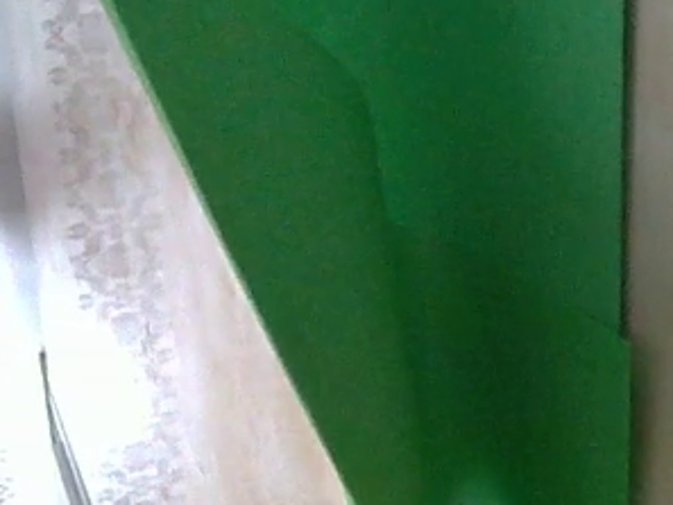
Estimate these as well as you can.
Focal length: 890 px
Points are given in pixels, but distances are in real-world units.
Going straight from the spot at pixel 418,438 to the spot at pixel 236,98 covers 33 mm.
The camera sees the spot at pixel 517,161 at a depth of 78 mm.
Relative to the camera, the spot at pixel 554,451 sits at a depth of 82 mm.
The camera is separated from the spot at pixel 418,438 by 79 mm.
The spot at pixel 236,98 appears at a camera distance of 68 mm.
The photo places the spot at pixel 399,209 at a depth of 91 mm.
